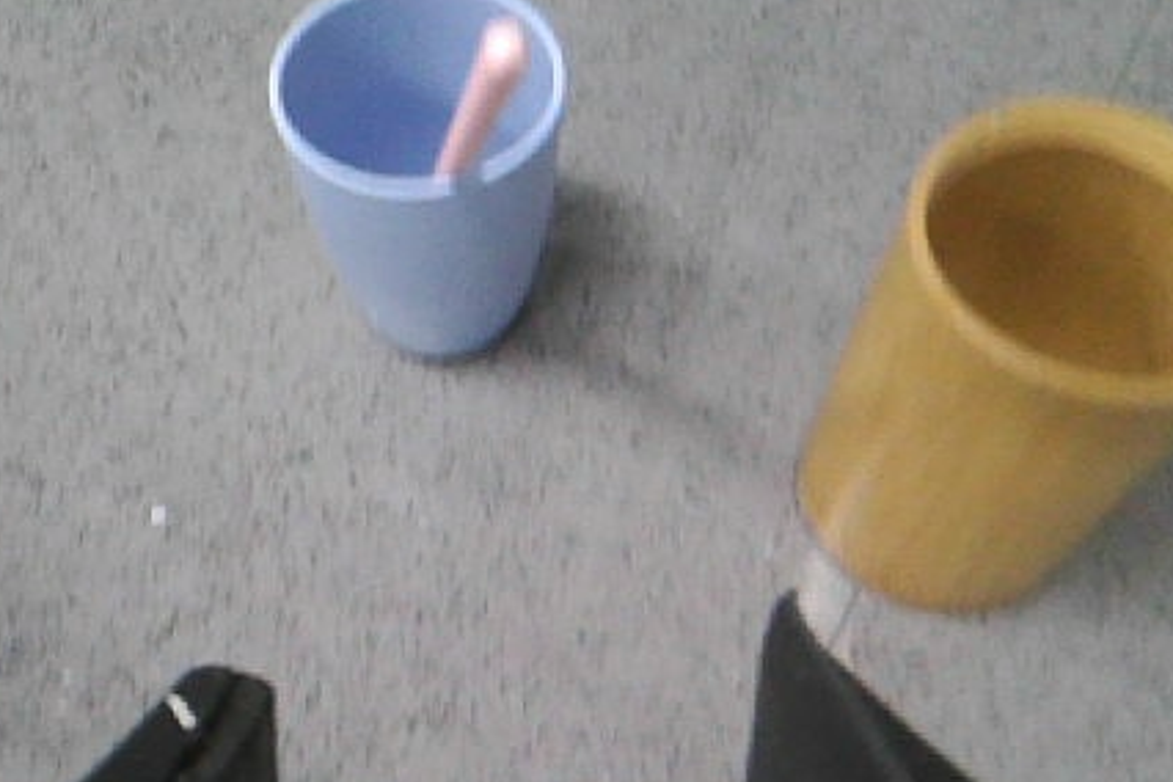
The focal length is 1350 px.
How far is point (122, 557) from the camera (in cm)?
40.7
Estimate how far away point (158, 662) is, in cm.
39.0
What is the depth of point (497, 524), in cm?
41.0
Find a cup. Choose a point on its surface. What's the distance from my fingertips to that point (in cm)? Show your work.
Where the fingertips would meet: pixel (513, 755), depth ≈ 11.7 cm
Cup: pixel (1083, 279), depth ≈ 34.8 cm
Ahead = object depth - fingertip depth = 34.8 - 11.7 = 23.1 cm
Right of the fingertips ≈ 15.1 cm
Down from the fingertips ≈ -5.9 cm
Straight-line distance = √(ahead² + right² + down²) = √(23.1² + 15.1² + (-5.9)²) = 28.2 cm
